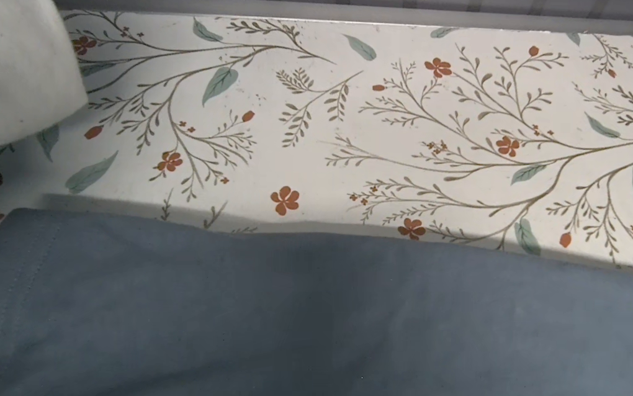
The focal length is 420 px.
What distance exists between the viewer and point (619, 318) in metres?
0.19

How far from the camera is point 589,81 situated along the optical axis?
28.5cm

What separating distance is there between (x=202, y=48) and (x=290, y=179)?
0.382 feet

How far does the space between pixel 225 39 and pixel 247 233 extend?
0.14 metres

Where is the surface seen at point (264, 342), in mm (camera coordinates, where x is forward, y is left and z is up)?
(199, 23, -64)

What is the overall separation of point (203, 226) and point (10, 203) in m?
0.10

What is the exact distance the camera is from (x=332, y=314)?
20.2 cm

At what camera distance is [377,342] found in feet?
0.64

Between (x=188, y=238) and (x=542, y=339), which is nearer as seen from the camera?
(x=542, y=339)

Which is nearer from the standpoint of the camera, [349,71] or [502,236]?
[502,236]

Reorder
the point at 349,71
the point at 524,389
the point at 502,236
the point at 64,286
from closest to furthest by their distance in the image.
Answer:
the point at 524,389
the point at 64,286
the point at 502,236
the point at 349,71

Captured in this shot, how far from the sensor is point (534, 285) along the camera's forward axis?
0.19m

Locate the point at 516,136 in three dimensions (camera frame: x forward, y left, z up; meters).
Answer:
(0.263, -0.134, 0.038)

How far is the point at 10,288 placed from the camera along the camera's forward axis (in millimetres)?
205

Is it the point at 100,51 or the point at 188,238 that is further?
the point at 100,51

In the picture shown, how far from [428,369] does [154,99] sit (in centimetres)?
22.3

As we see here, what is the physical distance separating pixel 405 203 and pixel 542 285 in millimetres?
87

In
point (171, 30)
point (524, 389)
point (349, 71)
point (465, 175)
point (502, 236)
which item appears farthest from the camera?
point (171, 30)

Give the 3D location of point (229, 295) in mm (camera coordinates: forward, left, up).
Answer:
(208, 40, -44)

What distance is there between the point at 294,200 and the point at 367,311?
77 millimetres

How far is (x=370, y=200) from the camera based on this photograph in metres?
0.24

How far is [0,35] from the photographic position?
177 millimetres

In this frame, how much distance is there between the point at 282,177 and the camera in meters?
0.26
